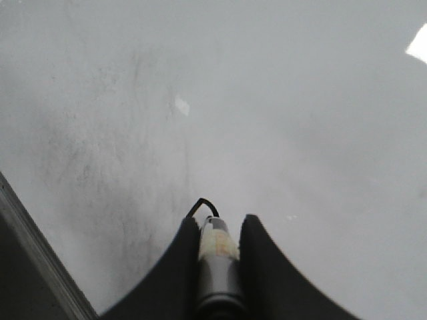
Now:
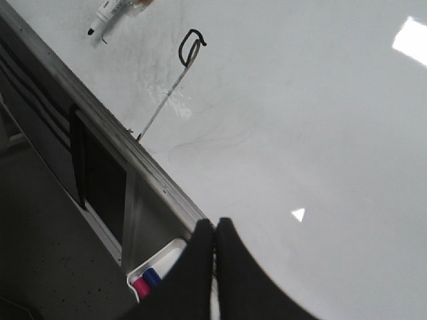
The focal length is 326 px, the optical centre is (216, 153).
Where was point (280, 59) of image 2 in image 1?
[346, 285]
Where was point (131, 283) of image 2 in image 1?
out of view
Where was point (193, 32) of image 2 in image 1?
[203, 203]
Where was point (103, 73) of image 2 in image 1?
[71, 235]
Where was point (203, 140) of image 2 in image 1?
out of view
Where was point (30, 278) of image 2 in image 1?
out of view
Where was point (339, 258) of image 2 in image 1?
out of view
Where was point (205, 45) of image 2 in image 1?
[222, 228]
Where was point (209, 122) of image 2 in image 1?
out of view
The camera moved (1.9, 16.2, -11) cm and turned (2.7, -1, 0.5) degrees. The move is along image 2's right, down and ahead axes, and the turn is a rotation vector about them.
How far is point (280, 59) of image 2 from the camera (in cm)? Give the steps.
In image 1: (346, 285)
Lens distortion: small
With the camera's turn undone = (346, 285) rotated by (-2.7, 1, -0.5) degrees = (357, 303)
Disparity in y = 303 − 59 = 244 px
Pixels from centre = 303 − 153 = 150 px
Depth = (focal length × move down − pixels from centre × move ahead) / disparity = (326 × 16.2 − 150 × (-11)) / 244 = (5281.2 − (-1650)) / 244 = 6931.2 / 244 = 28.4 cm
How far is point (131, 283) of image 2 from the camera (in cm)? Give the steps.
In image 1: out of view, so can't triangulate
Depth ≈ 38.3 cm
